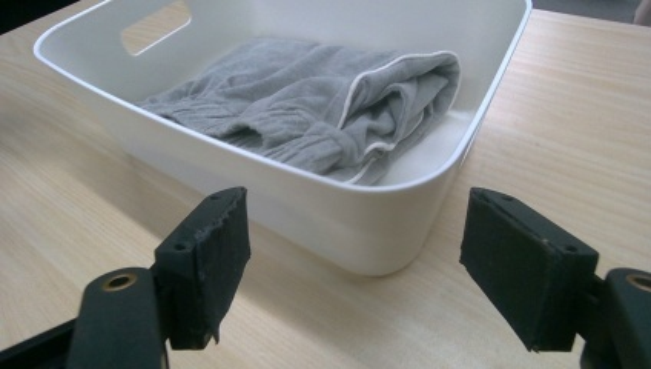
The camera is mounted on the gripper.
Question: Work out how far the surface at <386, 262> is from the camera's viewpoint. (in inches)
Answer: Approximately 7.0 inches.

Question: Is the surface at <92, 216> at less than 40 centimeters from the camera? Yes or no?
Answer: Yes.

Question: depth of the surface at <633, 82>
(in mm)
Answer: Approximately 285 millimeters.

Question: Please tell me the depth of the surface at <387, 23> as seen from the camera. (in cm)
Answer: Approximately 28.1 centimeters.

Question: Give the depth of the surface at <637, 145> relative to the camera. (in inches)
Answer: Approximately 9.6 inches.

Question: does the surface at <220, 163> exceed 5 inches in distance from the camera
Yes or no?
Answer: Yes.

